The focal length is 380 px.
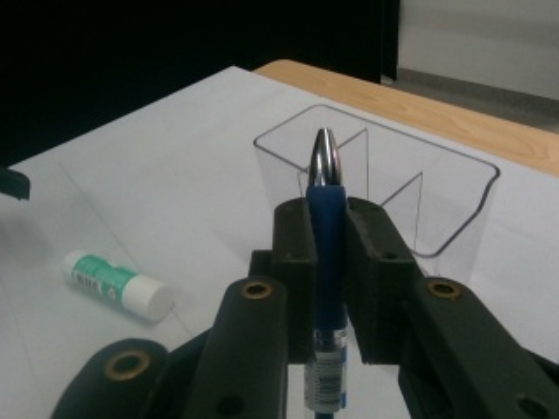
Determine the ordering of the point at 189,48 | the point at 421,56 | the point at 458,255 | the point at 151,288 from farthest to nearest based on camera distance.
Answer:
1. the point at 421,56
2. the point at 189,48
3. the point at 151,288
4. the point at 458,255

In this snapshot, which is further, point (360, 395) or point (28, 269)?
point (28, 269)

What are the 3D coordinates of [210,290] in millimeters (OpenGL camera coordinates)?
(-51, -60, -283)

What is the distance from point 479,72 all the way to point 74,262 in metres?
1.724

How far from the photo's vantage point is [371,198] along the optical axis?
0.260 meters

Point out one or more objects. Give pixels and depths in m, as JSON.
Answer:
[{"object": "blue pen", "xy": [325, 205], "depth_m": 0.101}]

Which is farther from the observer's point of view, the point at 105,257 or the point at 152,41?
the point at 152,41

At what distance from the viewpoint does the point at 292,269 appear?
76 mm

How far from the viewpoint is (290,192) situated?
0.232 meters

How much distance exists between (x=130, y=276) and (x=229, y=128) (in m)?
0.244

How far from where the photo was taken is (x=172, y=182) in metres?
0.397

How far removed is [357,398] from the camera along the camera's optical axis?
8.20 inches

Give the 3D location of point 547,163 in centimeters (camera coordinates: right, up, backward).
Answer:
(25.7, 4.4, -35.2)

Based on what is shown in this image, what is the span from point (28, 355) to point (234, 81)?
431mm

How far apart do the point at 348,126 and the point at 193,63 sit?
41.26 inches

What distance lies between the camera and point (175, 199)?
37.4cm

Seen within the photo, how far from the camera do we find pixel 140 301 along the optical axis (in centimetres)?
25.9

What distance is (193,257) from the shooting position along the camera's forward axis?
312mm
